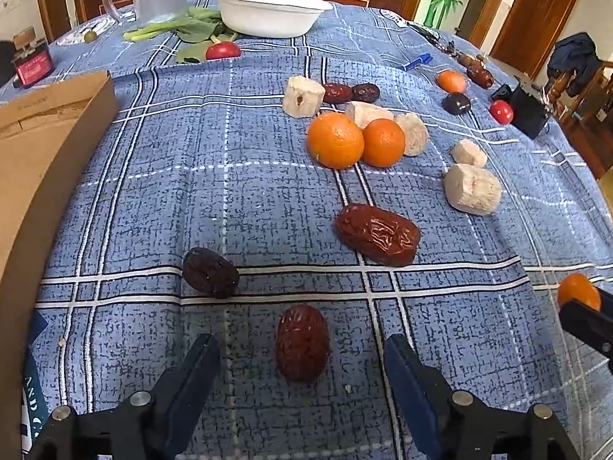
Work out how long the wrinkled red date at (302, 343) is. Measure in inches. 1.3 inches
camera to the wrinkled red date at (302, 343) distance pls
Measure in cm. 11.2 centimetres
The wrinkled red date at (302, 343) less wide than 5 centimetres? Yes
